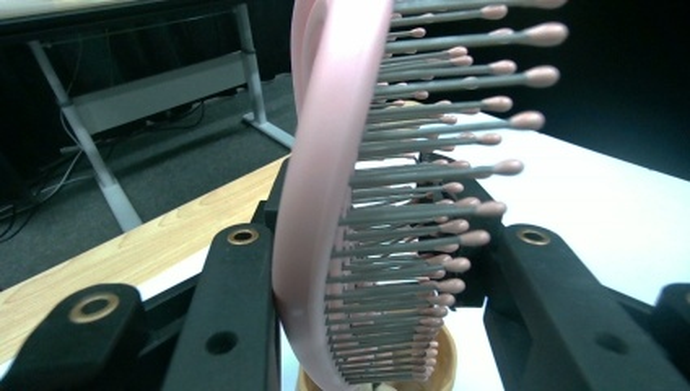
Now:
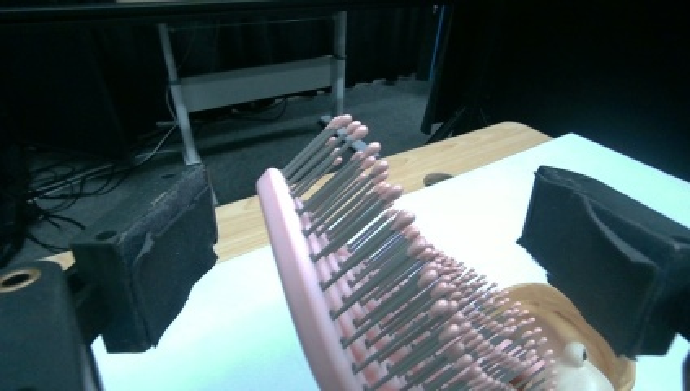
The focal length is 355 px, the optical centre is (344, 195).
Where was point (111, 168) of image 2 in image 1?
[13, 209]
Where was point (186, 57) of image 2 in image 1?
[76, 74]
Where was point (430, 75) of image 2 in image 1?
hidden
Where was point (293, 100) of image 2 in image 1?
[212, 101]
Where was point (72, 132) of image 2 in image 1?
out of view
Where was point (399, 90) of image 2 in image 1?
hidden
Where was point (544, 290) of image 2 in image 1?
hidden
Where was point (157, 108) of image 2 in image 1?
[56, 134]
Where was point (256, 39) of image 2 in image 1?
[156, 44]
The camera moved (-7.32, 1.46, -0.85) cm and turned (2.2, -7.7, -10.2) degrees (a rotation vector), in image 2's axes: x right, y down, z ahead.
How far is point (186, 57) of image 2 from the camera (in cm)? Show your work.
In image 1: (76, 74)
Lens distortion: small
With the camera's turn undone = (76, 74) rotated by (-2.2, 7.7, 10.2) degrees = (168, 61)
Disparity in x = 168 - 186 = -18 px
Pixels from centre = 168 - 344 = -176 px
Depth = (focal length * move right - pixels from centre * move ahead) / disparity = (355 * (-7.32) - (-176) * (-0.85)) / (-18) = (-2598.6 - 149.6) / (-18) = -2748.2 / (-18) = 152.7 cm
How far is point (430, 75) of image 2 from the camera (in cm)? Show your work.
In image 1: hidden, so can't triangulate
Depth by eye ≈ 239.5 cm
